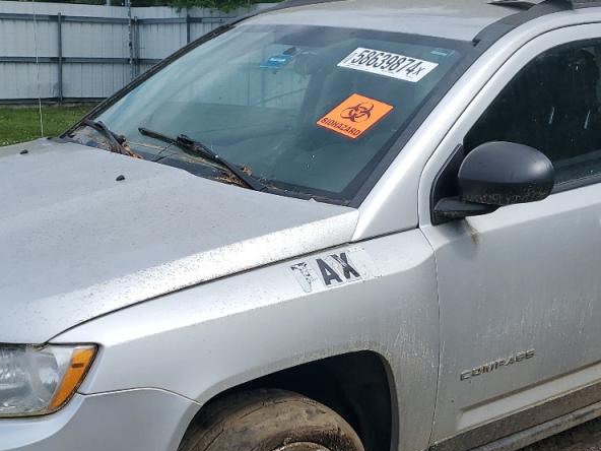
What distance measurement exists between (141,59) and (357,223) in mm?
24515

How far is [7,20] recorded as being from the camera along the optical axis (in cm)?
2519

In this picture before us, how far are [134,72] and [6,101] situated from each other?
3241 mm

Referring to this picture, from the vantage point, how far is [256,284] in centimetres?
291

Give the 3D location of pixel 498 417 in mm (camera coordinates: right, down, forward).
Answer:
(698, 676, 3738)

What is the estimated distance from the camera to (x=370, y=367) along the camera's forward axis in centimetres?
328

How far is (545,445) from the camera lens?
4805mm

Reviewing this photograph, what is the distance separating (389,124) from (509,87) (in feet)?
1.61

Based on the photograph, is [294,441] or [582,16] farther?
[582,16]

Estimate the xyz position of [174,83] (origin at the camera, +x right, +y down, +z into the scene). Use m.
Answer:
(-0.50, -0.56, 4.31)

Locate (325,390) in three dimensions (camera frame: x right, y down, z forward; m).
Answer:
(0.08, 0.52, 3.37)

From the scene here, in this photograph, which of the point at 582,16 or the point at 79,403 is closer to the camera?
the point at 79,403

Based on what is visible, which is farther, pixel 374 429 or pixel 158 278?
pixel 374 429

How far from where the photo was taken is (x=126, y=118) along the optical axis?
13.8 ft

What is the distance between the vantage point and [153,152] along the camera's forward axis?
12.4 ft

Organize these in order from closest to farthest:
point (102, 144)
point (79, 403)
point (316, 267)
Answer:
point (79, 403) < point (316, 267) < point (102, 144)

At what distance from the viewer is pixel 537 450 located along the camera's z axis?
4737 mm

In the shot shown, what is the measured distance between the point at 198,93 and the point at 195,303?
1519mm

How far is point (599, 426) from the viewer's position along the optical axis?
5100 mm

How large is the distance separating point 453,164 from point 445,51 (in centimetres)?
49

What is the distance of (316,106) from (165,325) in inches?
48.7

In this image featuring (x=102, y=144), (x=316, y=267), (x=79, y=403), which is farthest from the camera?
(x=102, y=144)

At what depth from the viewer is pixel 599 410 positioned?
4.24 m
